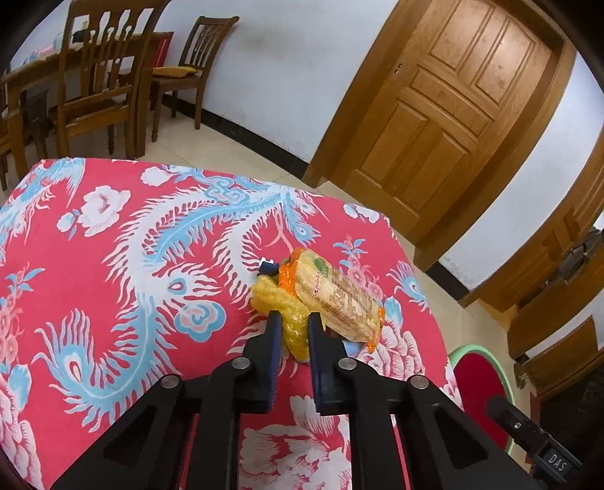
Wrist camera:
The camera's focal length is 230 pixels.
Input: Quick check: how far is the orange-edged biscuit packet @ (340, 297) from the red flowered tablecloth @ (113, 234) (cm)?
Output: 19.9 cm.
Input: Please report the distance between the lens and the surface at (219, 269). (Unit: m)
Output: 0.186 m.
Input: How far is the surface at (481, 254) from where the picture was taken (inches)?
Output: 42.2 in.
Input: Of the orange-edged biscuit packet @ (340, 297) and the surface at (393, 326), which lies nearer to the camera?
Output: The orange-edged biscuit packet @ (340, 297).
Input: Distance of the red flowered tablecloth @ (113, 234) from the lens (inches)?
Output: 6.3 in.
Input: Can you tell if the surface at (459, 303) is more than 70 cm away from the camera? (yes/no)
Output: Yes.
